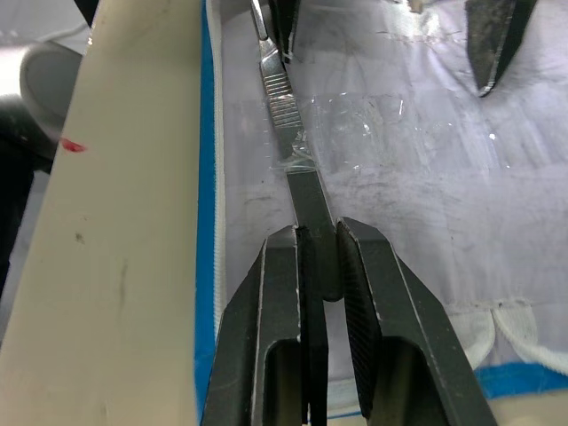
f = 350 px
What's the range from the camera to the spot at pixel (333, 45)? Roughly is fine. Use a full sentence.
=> In this image, the depth of the spot at pixel (333, 45) is roughly 15 centimeters.
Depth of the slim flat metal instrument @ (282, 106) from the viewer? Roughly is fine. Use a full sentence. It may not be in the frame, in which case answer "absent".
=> From the viewpoint of this photo, the slim flat metal instrument @ (282, 106) is 13 centimeters away.
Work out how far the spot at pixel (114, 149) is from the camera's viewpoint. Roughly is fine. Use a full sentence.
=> The spot at pixel (114, 149) has a depth from the camera of 13 centimeters.
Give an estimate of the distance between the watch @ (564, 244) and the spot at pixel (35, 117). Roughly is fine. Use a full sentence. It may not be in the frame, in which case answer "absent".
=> absent
